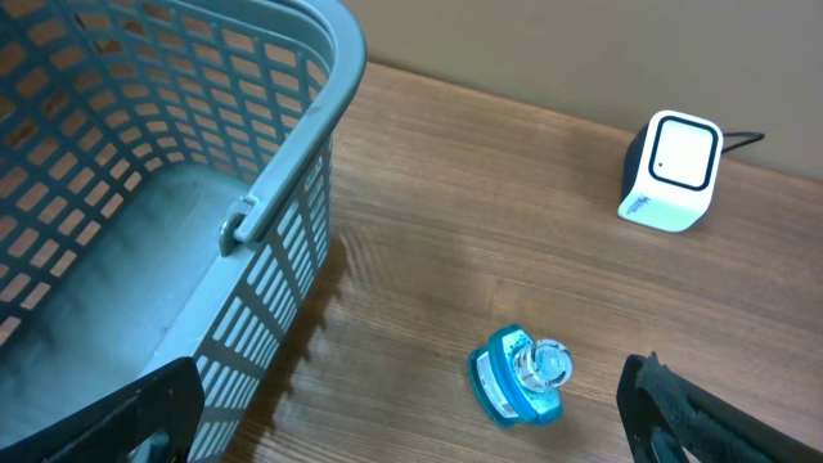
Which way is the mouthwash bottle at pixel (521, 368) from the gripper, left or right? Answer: right
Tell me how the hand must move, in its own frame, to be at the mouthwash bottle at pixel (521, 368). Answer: right by 7.9 cm; down by 14.5 cm; forward by 15.3 cm
